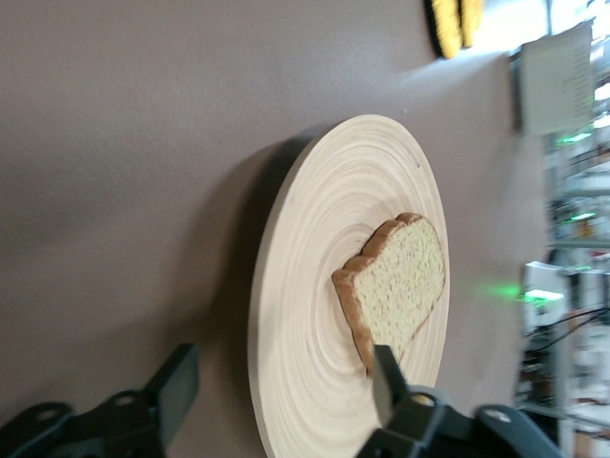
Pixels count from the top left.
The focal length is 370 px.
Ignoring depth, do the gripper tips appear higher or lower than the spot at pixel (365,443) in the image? Higher.
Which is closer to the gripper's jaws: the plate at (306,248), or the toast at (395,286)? The plate.
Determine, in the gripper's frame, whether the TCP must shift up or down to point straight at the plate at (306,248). Up.
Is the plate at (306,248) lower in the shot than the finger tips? No.
